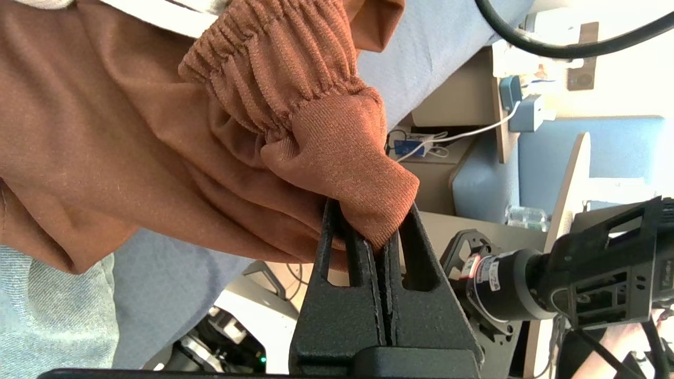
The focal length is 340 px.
**Question:** Between the point at column 576, row 163 and the point at column 181, row 269, which is at greater depth?
A. the point at column 181, row 269
B. the point at column 576, row 163
**Answer:** B.

**Question:** Say the depth of the point at column 240, row 338.
A. 147.0 cm
B. 22.6 cm
C. 78.8 cm
D. 42.2 cm
**Answer:** C.

**Question:** Which has the lower depth value, the point at column 402, row 104 or the point at column 226, row 355?
A. the point at column 226, row 355
B. the point at column 402, row 104
**Answer:** B.

**Question:** Which sits in front relative to the camera, the point at column 226, row 359 or the point at column 507, row 133?
A. the point at column 226, row 359
B. the point at column 507, row 133
**Answer:** A.

**Question:** how far the point at column 226, row 359 from the point at column 402, row 104
A. 64.9 cm
B. 109.5 cm
**Answer:** A.

**Question:** How far is it from the point at column 507, row 133 over to the point at column 240, row 338?
A. 43.1 cm
B. 102.1 cm
C. 157.0 cm
D. 66.3 cm
**Answer:** B.

